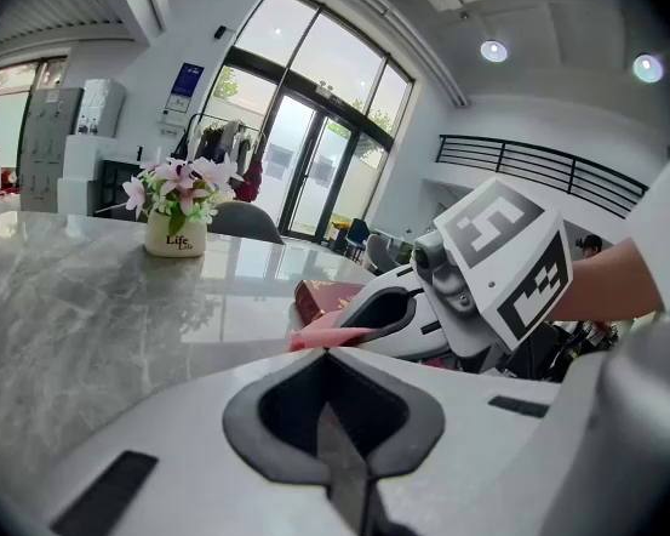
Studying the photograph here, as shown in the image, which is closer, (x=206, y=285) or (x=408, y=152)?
(x=206, y=285)

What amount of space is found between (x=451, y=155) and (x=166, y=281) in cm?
522.1

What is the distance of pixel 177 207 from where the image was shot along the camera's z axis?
23.2cm

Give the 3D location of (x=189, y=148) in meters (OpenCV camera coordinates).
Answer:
(-1.767, -1.460, 1.592)

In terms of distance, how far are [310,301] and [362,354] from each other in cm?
17.2

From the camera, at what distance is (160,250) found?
0.245m

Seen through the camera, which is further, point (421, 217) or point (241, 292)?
point (421, 217)

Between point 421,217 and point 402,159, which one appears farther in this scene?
point 421,217

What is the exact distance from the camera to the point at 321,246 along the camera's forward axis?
11.820ft

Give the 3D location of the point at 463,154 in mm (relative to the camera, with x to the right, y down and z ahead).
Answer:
(2982, -2537, 3314)

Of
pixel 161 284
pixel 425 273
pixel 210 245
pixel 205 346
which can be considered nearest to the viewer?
pixel 425 273

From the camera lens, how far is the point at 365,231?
310.8cm

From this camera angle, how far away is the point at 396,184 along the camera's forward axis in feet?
11.965

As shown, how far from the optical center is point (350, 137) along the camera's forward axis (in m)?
3.039

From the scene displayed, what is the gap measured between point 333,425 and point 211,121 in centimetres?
305.7

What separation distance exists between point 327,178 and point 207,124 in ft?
7.142

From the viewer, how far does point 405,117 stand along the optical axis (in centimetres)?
321.5

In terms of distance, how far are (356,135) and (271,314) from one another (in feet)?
12.571

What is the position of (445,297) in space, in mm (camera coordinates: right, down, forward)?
(73, 20, 112)

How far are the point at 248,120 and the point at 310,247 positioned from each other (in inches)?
93.41

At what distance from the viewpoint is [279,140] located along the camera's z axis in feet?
8.181

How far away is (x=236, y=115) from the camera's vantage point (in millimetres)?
1996

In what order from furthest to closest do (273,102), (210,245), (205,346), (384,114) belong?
(384,114) → (273,102) → (210,245) → (205,346)
